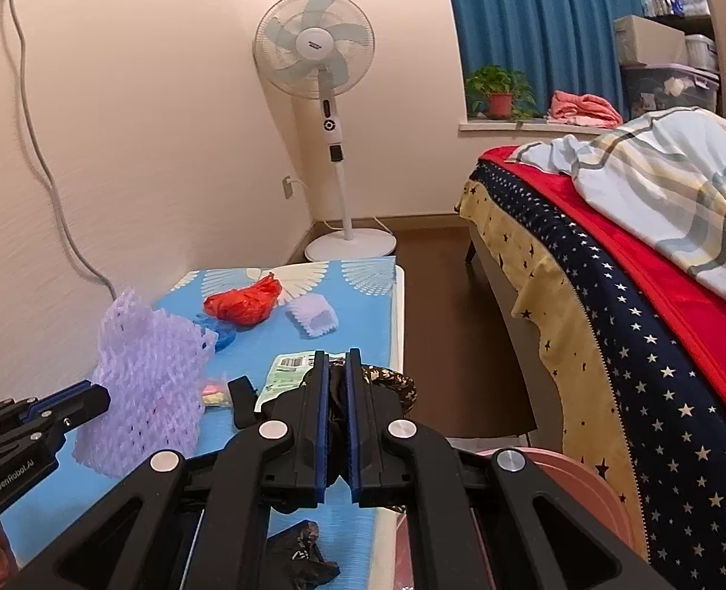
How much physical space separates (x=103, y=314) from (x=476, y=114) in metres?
1.746

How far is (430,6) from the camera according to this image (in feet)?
3.653

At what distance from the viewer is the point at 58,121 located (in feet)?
1.081

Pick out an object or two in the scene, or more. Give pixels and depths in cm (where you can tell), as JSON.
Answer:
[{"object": "foam net", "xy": [148, 382]}, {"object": "dark cloth", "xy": [336, 394]}, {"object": "standing fan", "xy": [316, 51], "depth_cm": 98.1}, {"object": "worktop", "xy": [365, 302], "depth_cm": 53.8}, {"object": "red bag", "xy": [245, 305], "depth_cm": 49.7}, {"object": "crumpled black bag", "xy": [296, 565], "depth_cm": 20.6}]

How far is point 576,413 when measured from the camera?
0.356m

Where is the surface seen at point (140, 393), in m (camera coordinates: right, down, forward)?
(-0.145, 0.068, 0.193)

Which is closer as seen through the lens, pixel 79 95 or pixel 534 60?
pixel 79 95

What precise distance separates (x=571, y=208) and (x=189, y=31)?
94.3 centimetres

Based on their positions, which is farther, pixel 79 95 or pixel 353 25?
pixel 353 25

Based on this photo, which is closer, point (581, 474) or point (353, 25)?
point (581, 474)

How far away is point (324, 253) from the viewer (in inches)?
56.81

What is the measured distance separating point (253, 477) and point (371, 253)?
134.4 centimetres

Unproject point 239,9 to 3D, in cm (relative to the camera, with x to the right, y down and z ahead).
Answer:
(-40.4, -97.9, 85.5)

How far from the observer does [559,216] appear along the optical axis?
47.6 centimetres

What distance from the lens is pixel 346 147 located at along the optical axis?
4.879ft

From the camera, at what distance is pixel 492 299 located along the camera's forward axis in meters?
1.123

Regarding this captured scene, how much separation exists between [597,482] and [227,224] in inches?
38.12

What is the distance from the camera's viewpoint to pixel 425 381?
865mm
